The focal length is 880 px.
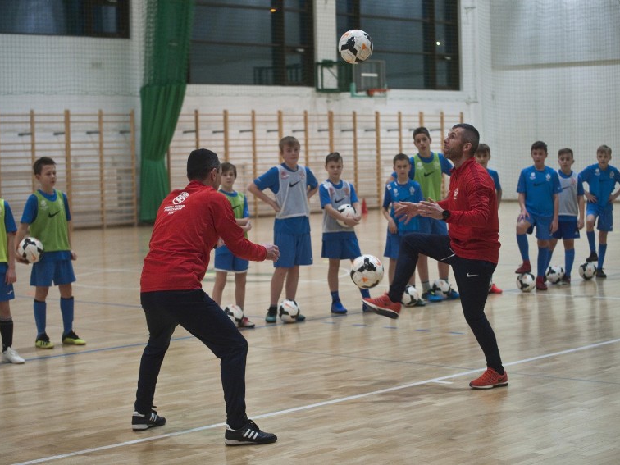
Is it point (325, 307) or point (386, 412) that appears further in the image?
point (325, 307)

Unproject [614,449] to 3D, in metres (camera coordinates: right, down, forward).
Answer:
(1.47, 1.04, 4.27)

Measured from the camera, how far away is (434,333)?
7775mm

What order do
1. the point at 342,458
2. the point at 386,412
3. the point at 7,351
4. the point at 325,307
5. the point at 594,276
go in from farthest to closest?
the point at 594,276 > the point at 325,307 > the point at 7,351 > the point at 386,412 > the point at 342,458

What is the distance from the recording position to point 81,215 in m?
21.4

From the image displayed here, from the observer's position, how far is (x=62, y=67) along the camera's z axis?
20.8m

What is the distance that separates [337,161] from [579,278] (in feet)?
13.7

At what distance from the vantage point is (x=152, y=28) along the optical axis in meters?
21.3

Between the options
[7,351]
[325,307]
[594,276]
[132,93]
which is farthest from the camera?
[132,93]

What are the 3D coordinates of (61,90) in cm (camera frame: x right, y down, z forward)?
(-589, -336, 2083)

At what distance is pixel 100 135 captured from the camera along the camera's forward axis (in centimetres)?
2116

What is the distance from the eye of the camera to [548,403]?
521 cm

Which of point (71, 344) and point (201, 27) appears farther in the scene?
point (201, 27)

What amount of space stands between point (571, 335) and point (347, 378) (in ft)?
7.86

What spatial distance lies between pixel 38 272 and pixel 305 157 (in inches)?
678

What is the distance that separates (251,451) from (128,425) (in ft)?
3.08

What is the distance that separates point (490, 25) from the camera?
27.5m

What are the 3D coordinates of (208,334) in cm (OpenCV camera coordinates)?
(-53, 53, 458)

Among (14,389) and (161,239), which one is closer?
(161,239)

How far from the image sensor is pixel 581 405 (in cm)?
513

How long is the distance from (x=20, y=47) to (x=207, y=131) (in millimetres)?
5189

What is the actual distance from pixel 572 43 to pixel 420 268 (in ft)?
60.8

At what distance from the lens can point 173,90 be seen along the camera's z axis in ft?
69.8
